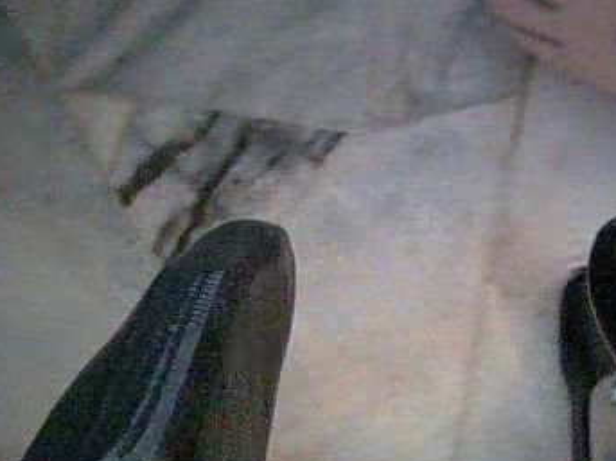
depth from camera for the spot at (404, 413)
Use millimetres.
658 mm
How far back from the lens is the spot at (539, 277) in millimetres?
632 mm
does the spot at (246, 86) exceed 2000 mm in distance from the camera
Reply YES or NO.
NO
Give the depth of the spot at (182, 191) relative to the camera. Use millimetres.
698 mm
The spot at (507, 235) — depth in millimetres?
637 mm
